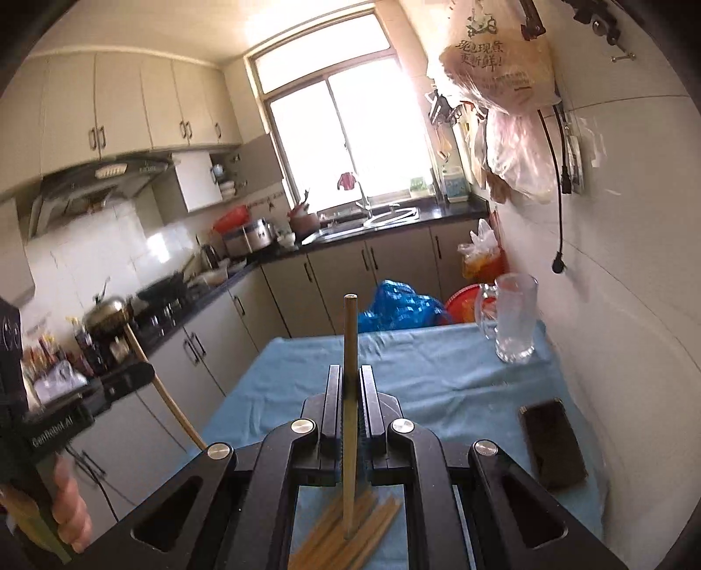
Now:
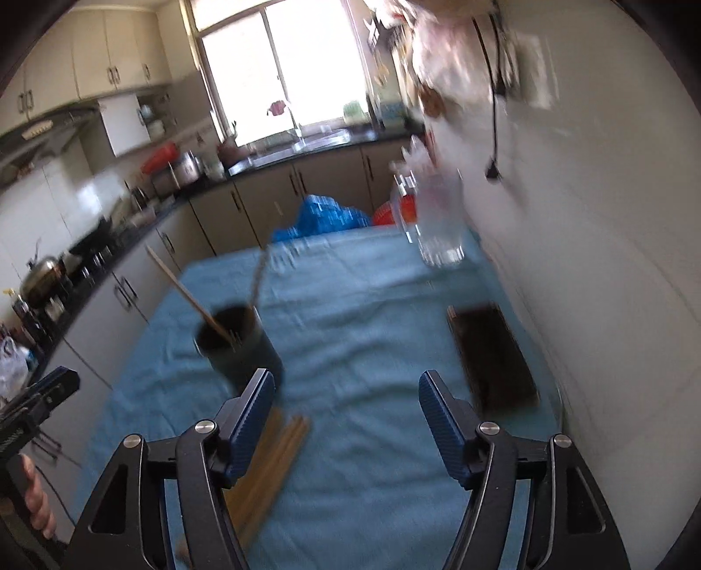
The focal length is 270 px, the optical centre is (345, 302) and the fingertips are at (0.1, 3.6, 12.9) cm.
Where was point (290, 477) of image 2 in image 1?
[380, 546]
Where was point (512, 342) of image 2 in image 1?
[570, 432]
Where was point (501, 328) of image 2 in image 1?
[562, 420]
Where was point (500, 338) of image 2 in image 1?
[560, 429]
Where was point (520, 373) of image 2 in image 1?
[574, 457]
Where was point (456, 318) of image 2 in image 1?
[526, 413]
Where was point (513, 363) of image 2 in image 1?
[570, 450]
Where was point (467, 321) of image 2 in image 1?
[534, 414]
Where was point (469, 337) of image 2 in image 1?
[535, 429]
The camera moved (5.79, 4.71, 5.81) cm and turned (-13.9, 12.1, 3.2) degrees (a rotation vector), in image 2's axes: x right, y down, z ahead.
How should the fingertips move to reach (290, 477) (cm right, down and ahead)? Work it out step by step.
Same point in image 1: (380, 546)
Lens distortion: too large to triangulate
Depth ≈ 23.4 cm
Right of the camera ≈ -5.8 cm
Down from the camera ≈ 18.2 cm
Offset = (right, down, depth) - fingertips = (-5.8, 18.2, 23.4) - (0.1, 3.6, 12.9) = (-5.9, 14.6, 10.5) cm
Between the fingers? no
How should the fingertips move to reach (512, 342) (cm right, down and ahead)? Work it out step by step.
Same point in image 1: (570, 432)
Lens distortion: too large to triangulate
Depth ≈ 28.3 cm
Right of the camera ≈ 20.5 cm
Down from the camera ≈ 4.9 cm
Offset = (right, down, depth) - fingertips = (20.5, 4.9, 28.3) - (0.1, 3.6, 12.9) = (20.4, 1.3, 15.4) cm
Between the fingers? no
